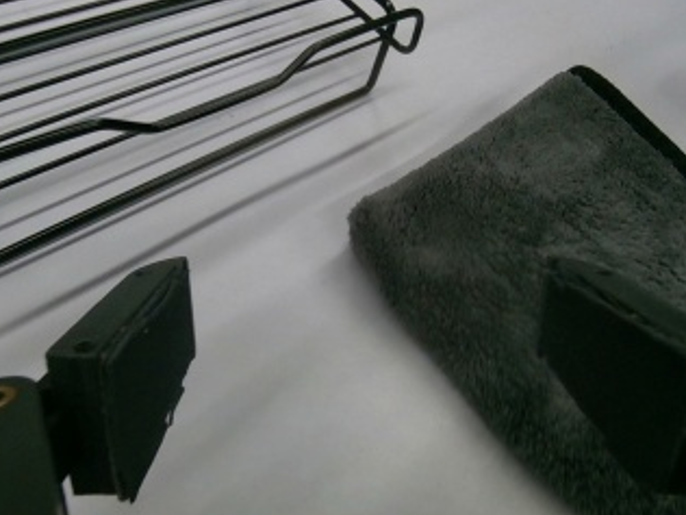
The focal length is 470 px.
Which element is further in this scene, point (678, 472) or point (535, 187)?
point (535, 187)

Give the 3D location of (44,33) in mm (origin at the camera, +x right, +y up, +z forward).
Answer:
(-144, 108, 217)

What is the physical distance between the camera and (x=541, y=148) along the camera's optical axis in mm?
205

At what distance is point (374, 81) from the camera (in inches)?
9.33

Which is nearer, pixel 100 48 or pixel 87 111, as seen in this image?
pixel 87 111

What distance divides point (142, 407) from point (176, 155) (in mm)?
144

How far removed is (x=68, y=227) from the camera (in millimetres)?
167

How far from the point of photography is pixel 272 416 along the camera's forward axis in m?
0.148

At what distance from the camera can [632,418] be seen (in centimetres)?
7.6

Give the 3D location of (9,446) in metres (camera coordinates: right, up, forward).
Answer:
(-0.038, -0.022, 0.052)

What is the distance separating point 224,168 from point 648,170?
17.8cm

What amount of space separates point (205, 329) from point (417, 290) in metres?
0.073

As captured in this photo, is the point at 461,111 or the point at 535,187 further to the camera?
the point at 461,111

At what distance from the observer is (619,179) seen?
0.203 metres

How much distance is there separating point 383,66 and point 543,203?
0.391ft

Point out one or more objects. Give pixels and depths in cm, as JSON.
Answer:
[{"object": "towel", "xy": [591, 246], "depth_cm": 18.2}]

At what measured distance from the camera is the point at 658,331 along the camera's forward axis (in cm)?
7.1

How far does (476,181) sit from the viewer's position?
0.186 metres
